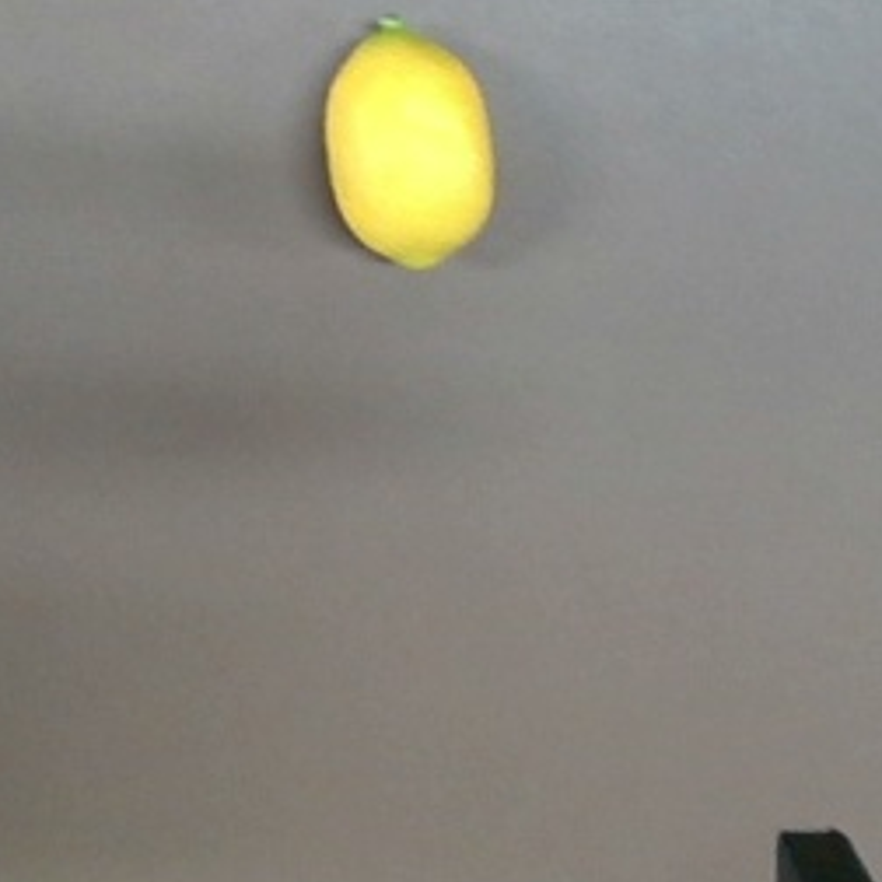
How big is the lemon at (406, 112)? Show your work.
Actual size: about 9.2 cm
Edge pixels: (399, 21), (419, 269)
Size in pixels = sqrt((419 - 399)^2 + (269 - 21)^2) = 249 px
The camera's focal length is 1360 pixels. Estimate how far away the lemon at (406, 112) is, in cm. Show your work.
Distance = focal length * actual size / size in pixels = 1360 * 9.2 / 249 = 50.2 cm
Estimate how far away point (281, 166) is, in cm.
53.9
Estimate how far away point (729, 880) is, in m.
0.62
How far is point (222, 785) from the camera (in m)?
0.60
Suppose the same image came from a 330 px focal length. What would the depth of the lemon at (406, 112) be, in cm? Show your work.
Distance = focal length * actual size / size in pixels = 330 * 9.2 / 249 = 12.2 cm
